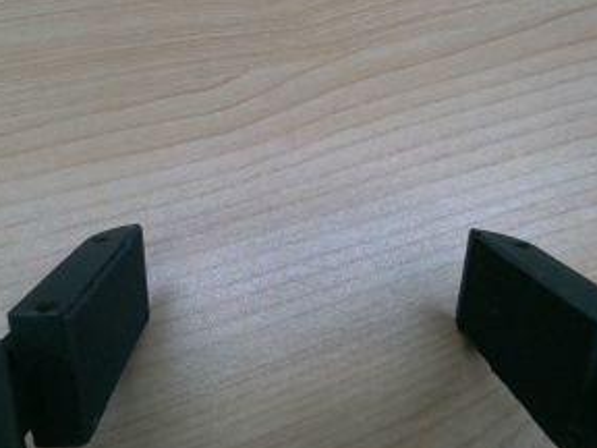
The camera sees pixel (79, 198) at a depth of 12.1 centimeters.
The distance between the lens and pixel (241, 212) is 12.2 centimeters.
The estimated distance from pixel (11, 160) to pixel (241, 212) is 7.0 centimeters.
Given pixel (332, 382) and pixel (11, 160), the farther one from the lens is pixel (11, 160).
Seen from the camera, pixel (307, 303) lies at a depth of 11.2 centimeters.
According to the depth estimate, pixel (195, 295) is 11.0 centimeters from the camera.
